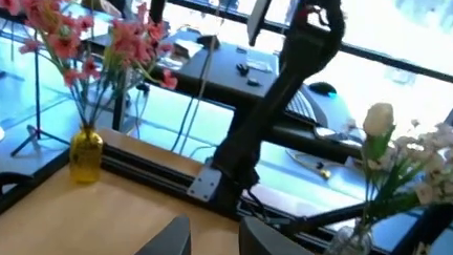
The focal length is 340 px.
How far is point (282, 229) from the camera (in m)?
0.713
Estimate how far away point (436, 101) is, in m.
3.115
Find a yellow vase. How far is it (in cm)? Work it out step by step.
Location: (87, 155)
Opposite edges: (86, 126), (86, 184)
Size in the image = 184 - 126 = 58 px
Actual size ~ 12.6 cm
Depth = focal length * actual size / size in the image = 340 * 12.6 / 58 = 73.9 cm
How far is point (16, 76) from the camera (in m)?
3.081
